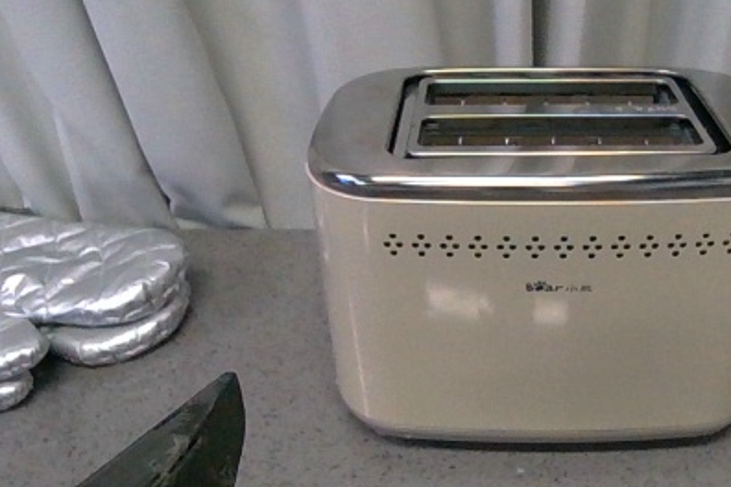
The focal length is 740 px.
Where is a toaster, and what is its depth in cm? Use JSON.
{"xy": [554, 246], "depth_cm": 34.2}
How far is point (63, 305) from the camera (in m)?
0.490
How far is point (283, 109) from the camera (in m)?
0.596
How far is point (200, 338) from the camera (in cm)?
51.6
